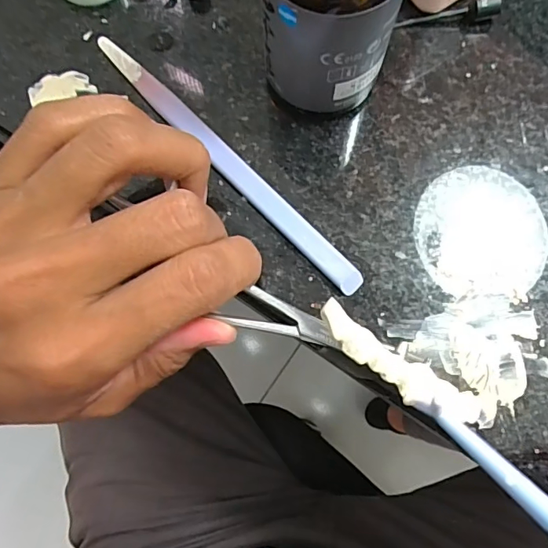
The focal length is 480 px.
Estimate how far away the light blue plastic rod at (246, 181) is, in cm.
18.3
